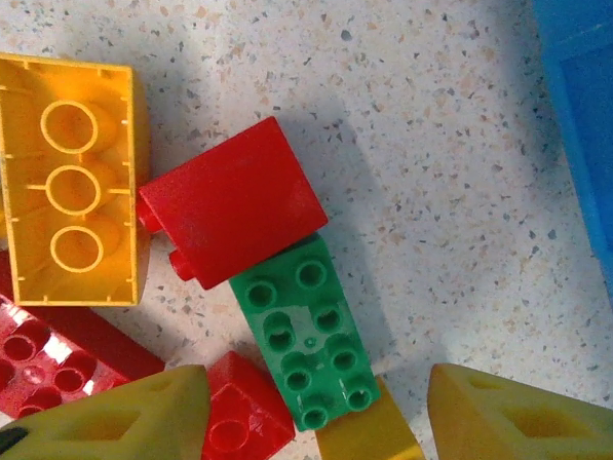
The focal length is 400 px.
Q: What is the depth value of the green brick near 307,345?
(A) 26.7 cm
(B) 6.2 cm
(C) 12.9 cm
(D) 55.4 cm
A: C
Q: What's farther from the viewpoint: pixel 581,352 or pixel 296,288?
(A) pixel 296,288
(B) pixel 581,352
A: B
Q: Report the depth value at pixel 315,85.
(A) 61.4 cm
(B) 134.0 cm
(C) 28.2 cm
(D) 12.9 cm
A: D
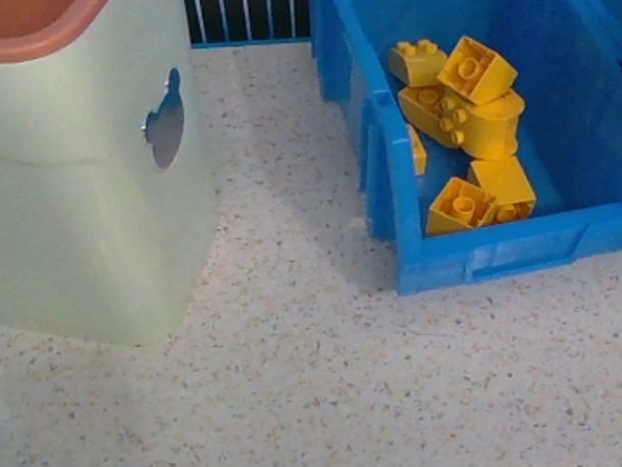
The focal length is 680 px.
Q: What is the depth value of pixel 245,349?
(A) 85.7 cm
(B) 39.4 cm
A: B
Q: What's farther from the viewpoint: the cream-and-salmon utensil holder near 21,144 or the blue three-compartment tray near 508,252?
(A) the blue three-compartment tray
(B) the cream-and-salmon utensil holder
A: A
Q: Report the depth value at pixel 372,285.
(A) 41.9 cm
(B) 89.8 cm
(C) 19.5 cm
(D) 9.1 cm
A: A
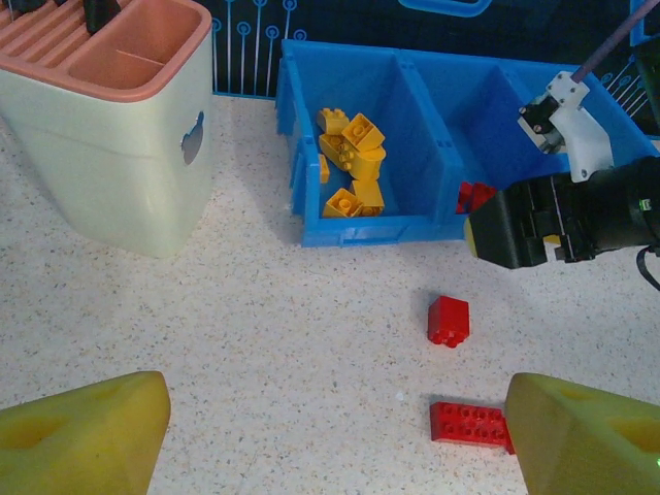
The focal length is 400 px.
Q: What is the depth value of the flat red brick near 469,423?
(A) 20.0 cm
(B) 36.2 cm
(C) 11.0 cm
(D) 65.6 cm
A: B
Q: What's farther from the viewpoint: pixel 76,220 or pixel 436,297?
(A) pixel 76,220
(B) pixel 436,297
A: B
Q: Report the depth value at pixel 4,190.
(A) 41.7 cm
(B) 63.0 cm
A: A
